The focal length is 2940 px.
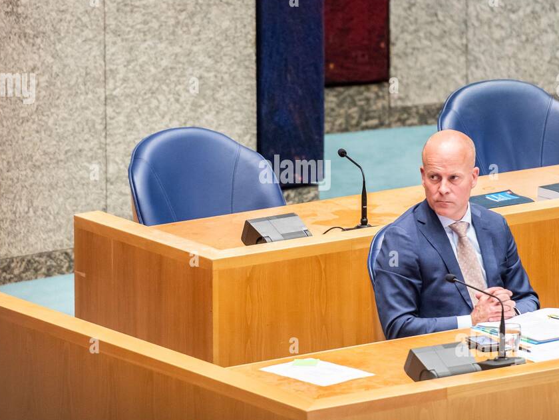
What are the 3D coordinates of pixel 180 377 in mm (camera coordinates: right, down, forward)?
(-227, 381, 6713)

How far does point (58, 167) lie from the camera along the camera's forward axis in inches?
532

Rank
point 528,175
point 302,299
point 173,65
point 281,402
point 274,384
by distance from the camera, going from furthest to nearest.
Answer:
point 173,65 > point 528,175 > point 302,299 > point 274,384 > point 281,402

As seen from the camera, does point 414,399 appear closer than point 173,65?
Yes

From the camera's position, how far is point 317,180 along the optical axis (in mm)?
15296

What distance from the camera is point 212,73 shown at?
14.5 metres

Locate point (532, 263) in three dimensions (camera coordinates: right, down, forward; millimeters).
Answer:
(871, 184, 10105)

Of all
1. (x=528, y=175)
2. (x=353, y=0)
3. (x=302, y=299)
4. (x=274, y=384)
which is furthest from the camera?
(x=353, y=0)

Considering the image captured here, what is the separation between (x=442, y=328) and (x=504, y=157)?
12.6ft

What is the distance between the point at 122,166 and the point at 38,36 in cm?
108

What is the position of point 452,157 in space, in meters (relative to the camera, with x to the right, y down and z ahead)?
(0.50, -0.15, 8.51)

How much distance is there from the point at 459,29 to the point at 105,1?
6.71 m

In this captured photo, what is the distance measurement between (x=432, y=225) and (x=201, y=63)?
5802mm

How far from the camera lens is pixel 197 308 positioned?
9.08 metres

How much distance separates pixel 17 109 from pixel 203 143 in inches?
99.5

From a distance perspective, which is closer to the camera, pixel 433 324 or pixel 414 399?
pixel 414 399

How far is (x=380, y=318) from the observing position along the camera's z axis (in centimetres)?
859

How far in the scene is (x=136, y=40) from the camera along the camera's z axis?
13.9 metres

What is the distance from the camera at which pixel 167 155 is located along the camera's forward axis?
1061 centimetres

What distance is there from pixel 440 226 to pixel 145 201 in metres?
1.93

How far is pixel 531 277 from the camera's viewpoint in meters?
10.1

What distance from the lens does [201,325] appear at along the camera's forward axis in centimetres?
906

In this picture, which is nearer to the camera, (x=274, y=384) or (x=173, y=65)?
(x=274, y=384)
